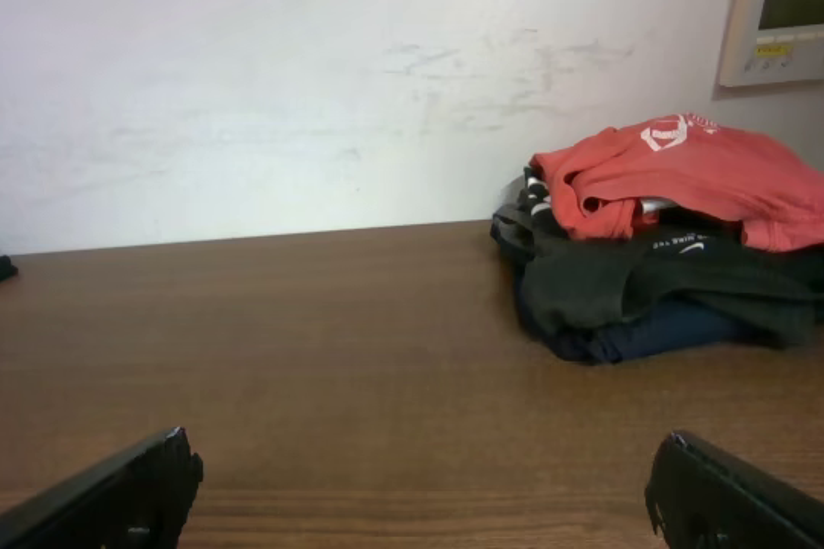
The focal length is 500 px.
(1) So is the cloth at x=693, y=162 left of the fingers, or right of them?
Solution: Right
(2) What's the camera depth reading for the cloth at x=693, y=162? In inches, please.
Solution: 15.1 in
